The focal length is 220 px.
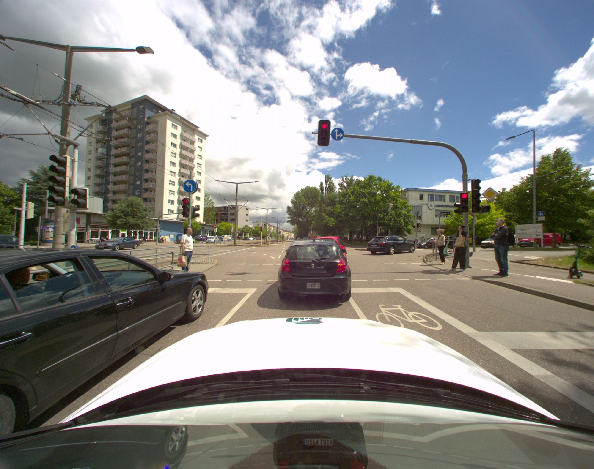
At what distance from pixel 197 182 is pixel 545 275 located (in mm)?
14187

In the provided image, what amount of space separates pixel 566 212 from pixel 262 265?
2497 centimetres

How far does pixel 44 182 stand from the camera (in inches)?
2144

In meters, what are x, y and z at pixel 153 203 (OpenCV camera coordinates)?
(-41.72, -8.35, 62.67)

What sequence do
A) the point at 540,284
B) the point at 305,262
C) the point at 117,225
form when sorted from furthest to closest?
the point at 117,225 → the point at 540,284 → the point at 305,262

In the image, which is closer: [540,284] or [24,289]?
[24,289]

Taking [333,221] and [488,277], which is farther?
[333,221]

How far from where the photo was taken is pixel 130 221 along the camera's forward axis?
41557 mm

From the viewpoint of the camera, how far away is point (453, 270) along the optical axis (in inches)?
342

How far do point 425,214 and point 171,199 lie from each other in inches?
2566

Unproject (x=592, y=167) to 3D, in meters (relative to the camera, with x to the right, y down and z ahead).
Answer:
(23.40, -5.19, 17.86)

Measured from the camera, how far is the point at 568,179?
18370 mm

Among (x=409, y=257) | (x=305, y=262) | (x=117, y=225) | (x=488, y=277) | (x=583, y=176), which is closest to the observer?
(x=305, y=262)

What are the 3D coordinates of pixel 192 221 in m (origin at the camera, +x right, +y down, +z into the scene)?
(-24.13, -2.47, 49.17)

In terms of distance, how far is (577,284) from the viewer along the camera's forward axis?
6.39 metres

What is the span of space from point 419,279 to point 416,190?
132 feet

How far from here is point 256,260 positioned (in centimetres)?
1350

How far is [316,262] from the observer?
4710 mm

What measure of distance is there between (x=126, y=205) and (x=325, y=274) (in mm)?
50892

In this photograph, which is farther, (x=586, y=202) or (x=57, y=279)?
(x=586, y=202)

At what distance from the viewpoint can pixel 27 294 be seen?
1735mm

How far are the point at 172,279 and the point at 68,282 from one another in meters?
1.12

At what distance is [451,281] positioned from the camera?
6.95 metres
